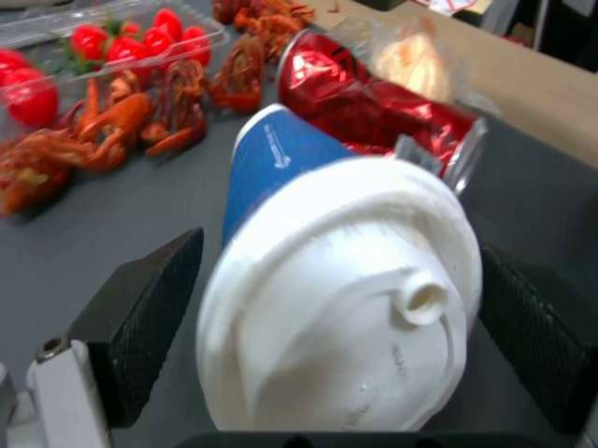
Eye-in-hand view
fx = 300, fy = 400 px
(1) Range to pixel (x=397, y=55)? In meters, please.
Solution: Around 0.262m
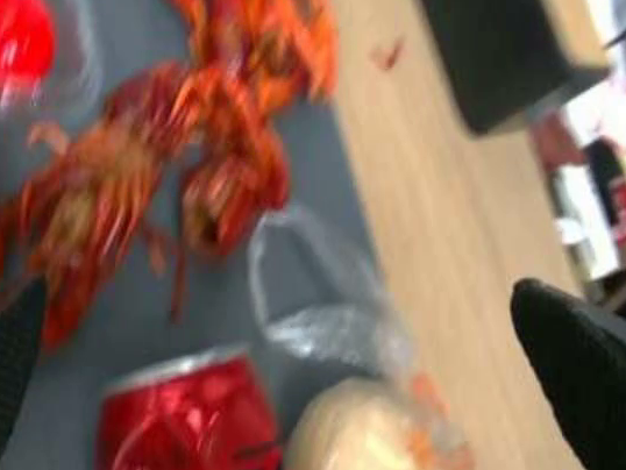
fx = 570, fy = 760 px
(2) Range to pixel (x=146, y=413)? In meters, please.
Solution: Around 0.173m
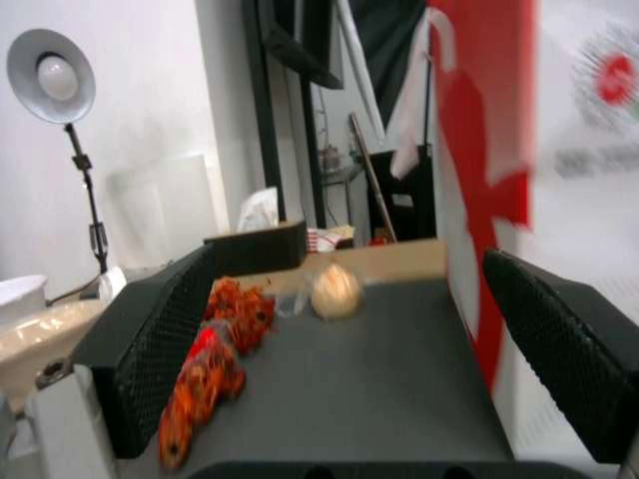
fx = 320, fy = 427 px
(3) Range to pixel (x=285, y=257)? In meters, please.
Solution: Around 0.758m
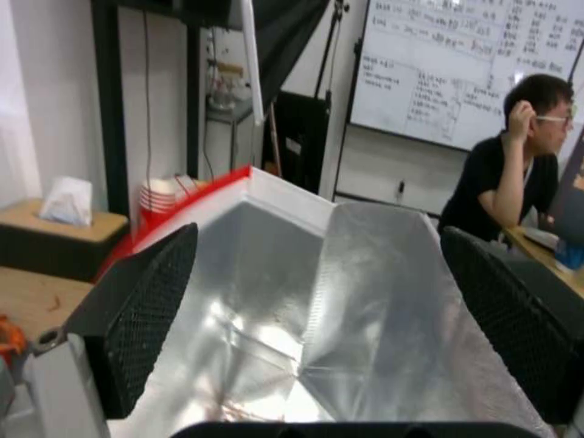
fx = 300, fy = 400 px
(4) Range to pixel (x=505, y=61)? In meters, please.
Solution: Around 1.996m
